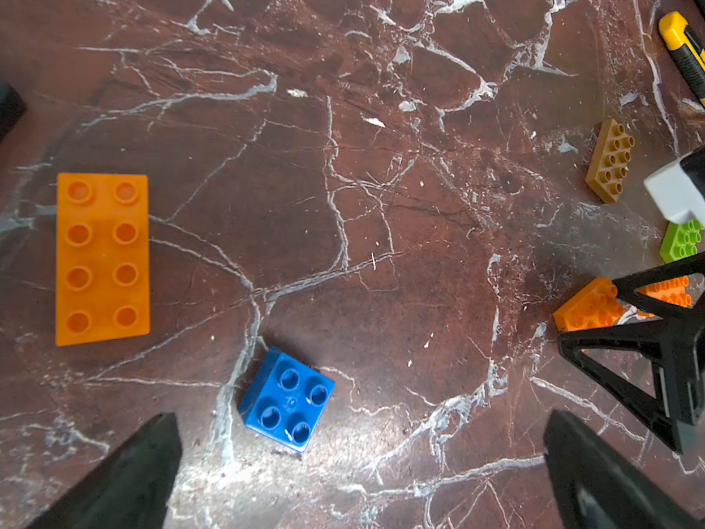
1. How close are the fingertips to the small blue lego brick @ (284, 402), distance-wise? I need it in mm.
approximately 89 mm
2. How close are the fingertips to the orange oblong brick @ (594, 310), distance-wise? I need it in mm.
approximately 264 mm
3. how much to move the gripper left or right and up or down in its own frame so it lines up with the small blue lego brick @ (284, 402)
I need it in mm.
34 mm to the left and 61 mm down
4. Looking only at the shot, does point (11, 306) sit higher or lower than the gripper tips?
higher
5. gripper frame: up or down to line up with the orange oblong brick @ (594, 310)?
down
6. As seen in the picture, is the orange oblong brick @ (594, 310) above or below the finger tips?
above
